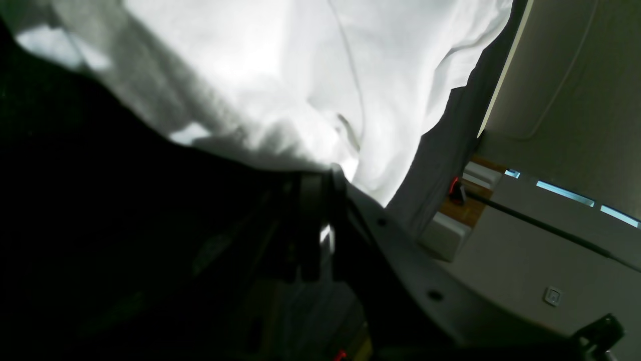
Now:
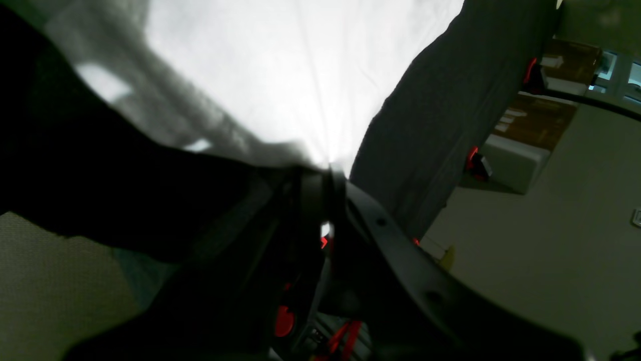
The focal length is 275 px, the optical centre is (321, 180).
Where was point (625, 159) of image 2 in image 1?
[530, 239]
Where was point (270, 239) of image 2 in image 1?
on the gripper
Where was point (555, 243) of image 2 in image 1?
hidden
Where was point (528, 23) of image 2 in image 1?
[451, 159]
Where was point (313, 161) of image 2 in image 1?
moved
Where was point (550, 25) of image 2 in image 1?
[470, 150]
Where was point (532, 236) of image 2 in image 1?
hidden
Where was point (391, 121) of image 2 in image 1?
[317, 292]
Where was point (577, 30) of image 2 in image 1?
[490, 153]
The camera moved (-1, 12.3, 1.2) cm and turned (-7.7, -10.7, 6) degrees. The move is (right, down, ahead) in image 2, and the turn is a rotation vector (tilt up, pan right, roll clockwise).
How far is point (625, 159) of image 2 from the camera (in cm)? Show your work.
Same point in image 1: (530, 239)
Lens distortion: too large to triangulate
Estimated depth ≈ 155.0 cm
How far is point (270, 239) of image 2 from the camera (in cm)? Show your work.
Same point in image 1: it moves with the camera, so can't triangulate
Estimated depth ≈ 7.4 cm
